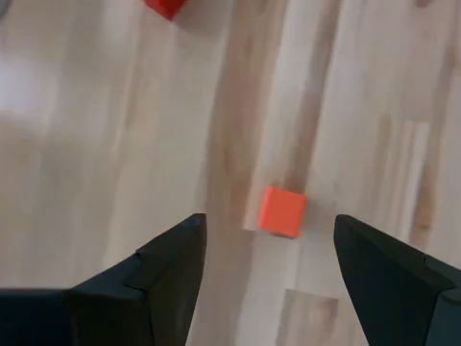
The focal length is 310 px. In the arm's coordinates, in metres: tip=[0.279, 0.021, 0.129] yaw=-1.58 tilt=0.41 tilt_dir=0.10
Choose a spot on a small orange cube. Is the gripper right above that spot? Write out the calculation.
Small orange cube: pixel (282, 206)
Going straight down, the gripper lands at: (270, 211)
Offset right in the image ≈ 0.009 m
Offset up in the image ≈ 0.004 m
Image right, in the arm's axes = (cos(yaw), sin(yaw)) = (cos(-1.58), sin(-1.58)) = (-0.009, -1.000)
Image up, in the arm's axes = (-sin(yaw), cos(yaw)) = (1.000, -0.009)
Move = offset right · image right + offset up · image up = 0.009 · (-0.009, -1.000) + 0.004 · (1.000, -0.009) = (0.004, -0.009) m
Goal = tip + move = (0.279, 0.021) + (0.004, -0.009) = (0.283, 0.012) m
Length of the move = √(0.004² + (-0.009)²) = 0.010 m
Lined up (within 0.02 m)? 0.010 < 0.02, so yes
